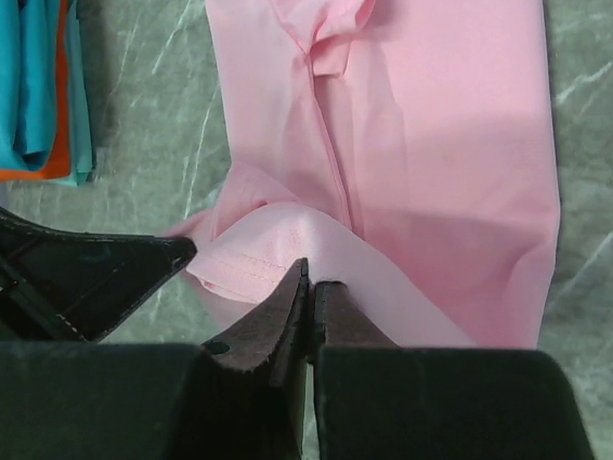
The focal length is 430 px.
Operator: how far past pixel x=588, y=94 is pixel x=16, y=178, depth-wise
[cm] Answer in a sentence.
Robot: That's about 25.5cm.
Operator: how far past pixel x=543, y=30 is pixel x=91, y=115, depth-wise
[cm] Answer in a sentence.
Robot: That's about 24.0cm.
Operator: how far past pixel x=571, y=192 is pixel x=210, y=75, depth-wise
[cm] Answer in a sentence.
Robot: That's about 13.1cm.
